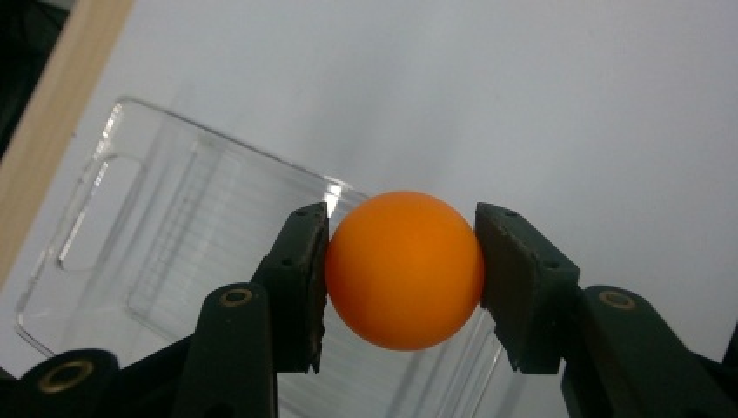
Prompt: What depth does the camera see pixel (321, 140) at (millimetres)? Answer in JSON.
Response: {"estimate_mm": 281}

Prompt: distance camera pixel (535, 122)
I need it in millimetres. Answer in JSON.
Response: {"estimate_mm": 247}

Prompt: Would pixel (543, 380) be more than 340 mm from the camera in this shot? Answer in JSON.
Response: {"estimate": false}

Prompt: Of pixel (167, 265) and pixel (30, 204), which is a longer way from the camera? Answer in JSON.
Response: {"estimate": "pixel (30, 204)"}

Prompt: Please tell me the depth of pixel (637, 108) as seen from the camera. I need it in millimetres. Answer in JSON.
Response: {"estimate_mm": 235}

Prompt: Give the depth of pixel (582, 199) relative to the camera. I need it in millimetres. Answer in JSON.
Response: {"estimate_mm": 235}

